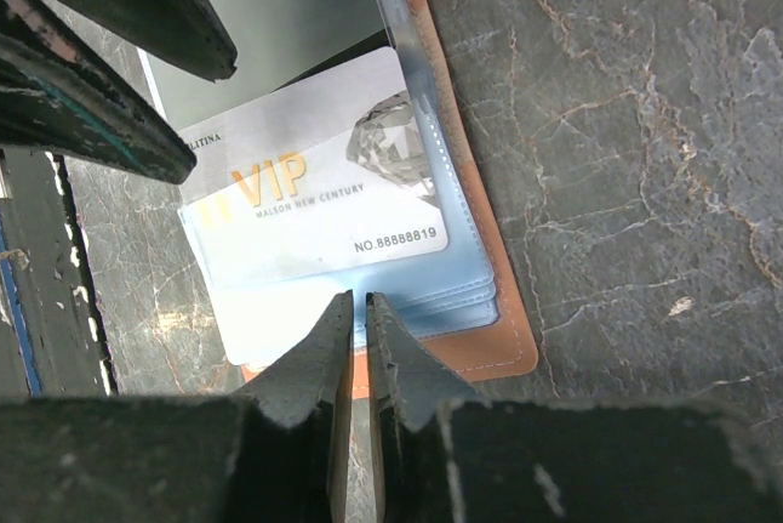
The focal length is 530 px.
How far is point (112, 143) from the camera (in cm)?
11.1
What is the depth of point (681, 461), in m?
0.031
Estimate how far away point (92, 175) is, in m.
0.222
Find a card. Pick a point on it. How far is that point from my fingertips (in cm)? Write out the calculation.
Where the fingertips would meet: pixel (359, 303), depth ~ 15.0 cm
Card: pixel (308, 188), depth ~ 15.2 cm
Ahead = object depth - fingertip depth = 15.2 - 15.0 = 0.2 cm
Right of the fingertips ~ -1.5 cm
Down from the fingertips ~ -3.3 cm
Distance = sqrt(ahead**2 + right**2 + down**2) = sqrt(0.2**2 + (-1.5)**2 + (-3.3)**2) = 3.6 cm
